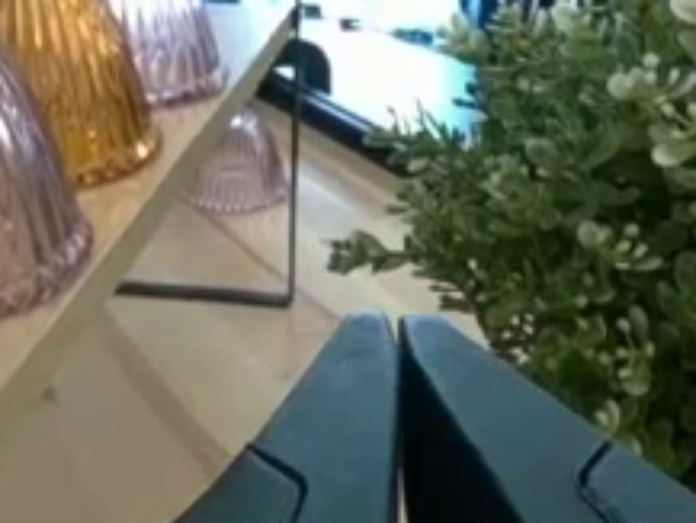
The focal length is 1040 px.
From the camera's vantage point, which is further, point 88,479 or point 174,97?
point 88,479

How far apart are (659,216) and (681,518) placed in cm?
17.6

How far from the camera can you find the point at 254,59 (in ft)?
1.232

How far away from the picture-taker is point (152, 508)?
1.240 ft

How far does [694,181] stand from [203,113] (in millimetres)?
153

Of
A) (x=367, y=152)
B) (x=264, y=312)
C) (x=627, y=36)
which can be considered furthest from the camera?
(x=367, y=152)

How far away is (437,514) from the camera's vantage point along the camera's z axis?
0.298 ft

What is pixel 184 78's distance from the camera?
32.3 centimetres

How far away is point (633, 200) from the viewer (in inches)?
9.27

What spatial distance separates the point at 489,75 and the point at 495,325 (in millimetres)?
65

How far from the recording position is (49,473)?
0.397 m

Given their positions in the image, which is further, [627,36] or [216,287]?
[216,287]

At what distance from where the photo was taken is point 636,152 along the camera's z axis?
237mm

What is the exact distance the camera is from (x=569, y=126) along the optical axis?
0.792 feet

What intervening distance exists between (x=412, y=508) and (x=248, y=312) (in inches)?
16.52

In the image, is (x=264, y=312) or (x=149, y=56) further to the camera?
(x=264, y=312)

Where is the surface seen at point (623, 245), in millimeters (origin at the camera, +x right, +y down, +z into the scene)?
(60, -4, 231)

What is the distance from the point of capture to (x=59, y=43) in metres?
0.256

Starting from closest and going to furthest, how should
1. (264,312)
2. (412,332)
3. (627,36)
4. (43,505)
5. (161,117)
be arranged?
1. (412,332)
2. (627,36)
3. (161,117)
4. (43,505)
5. (264,312)

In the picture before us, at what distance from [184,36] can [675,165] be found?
169mm

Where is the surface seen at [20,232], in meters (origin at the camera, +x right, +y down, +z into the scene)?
(-0.063, -0.006, 0.200)

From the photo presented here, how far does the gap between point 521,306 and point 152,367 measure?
0.814ft

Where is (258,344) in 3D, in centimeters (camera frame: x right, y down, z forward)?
(-4.2, 3.8, 48.4)
